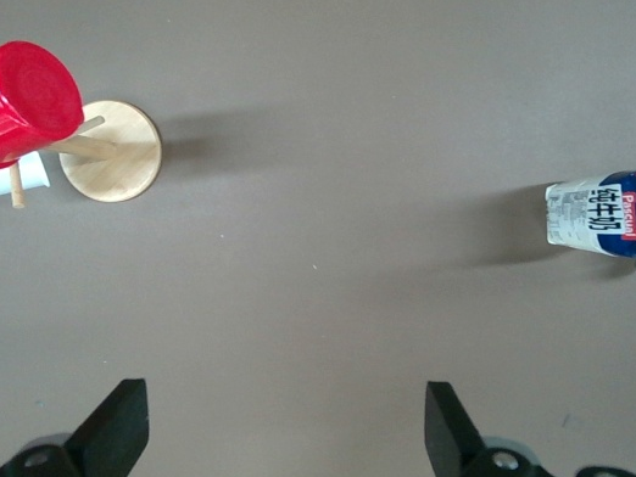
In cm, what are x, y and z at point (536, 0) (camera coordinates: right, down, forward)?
(26.9, -29.4, 57.4)

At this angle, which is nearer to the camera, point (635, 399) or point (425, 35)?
point (425, 35)

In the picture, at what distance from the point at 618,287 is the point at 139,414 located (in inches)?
25.42

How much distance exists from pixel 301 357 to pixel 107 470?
506mm

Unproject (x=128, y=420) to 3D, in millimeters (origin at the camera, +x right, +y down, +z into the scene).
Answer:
(-55, 53, 136)

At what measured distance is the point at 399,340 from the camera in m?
0.618

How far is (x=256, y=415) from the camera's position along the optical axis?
629mm

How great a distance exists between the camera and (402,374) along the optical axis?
0.623 meters

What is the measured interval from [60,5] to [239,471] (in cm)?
64.2

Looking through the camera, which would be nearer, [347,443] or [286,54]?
[286,54]

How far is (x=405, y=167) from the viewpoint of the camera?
59.4cm

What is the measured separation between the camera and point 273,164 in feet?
1.947

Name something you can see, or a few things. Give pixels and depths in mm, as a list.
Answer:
- red cup (3, 104): 291 mm
- milk (623, 217): 464 mm

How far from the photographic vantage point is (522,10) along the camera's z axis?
575mm

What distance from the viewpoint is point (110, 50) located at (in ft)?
1.894

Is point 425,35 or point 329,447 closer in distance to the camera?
point 425,35

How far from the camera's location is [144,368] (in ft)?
2.038

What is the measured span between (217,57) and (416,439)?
1.833 ft
